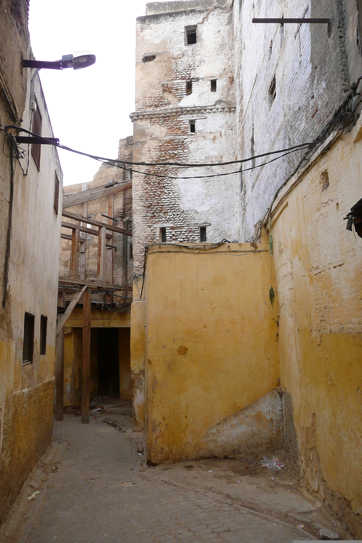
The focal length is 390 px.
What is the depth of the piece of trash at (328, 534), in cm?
364.1
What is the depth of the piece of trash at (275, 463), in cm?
571.9
